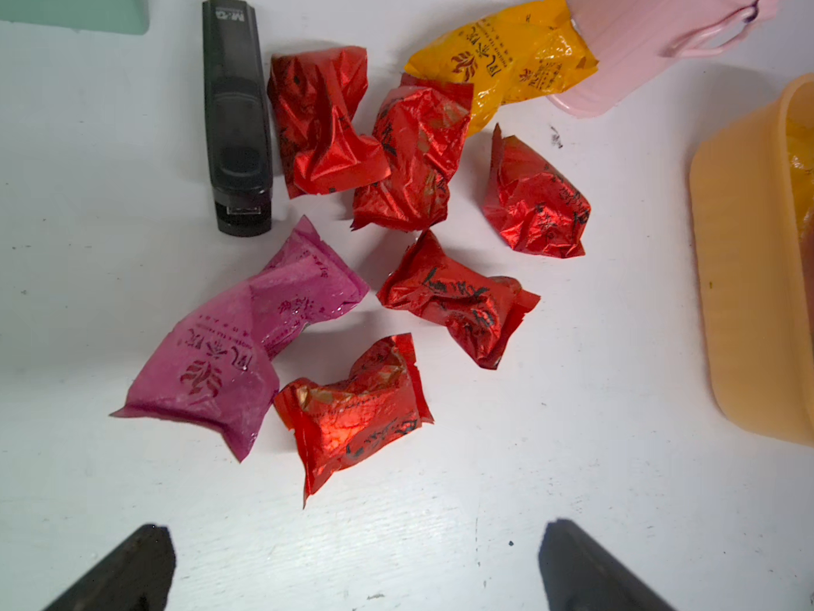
| forward distance from fingertips along the gripper's axis to the pink pen cup | 20.0 cm. |
| claw alignment to the black stapler | 5.7 cm to the left and 8.3 cm up. |
| L/R of the pink pen cup w.r.t. gripper | Right. |
| the orange tea bag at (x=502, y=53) side relative to gripper (left/right) | Right. |
| Vertical direction from the gripper's centerline to the orange tea bag in wrist view | Up. |
| forward gap from fingertips along the gripper's axis to the orange tea bag | 19.7 cm. |
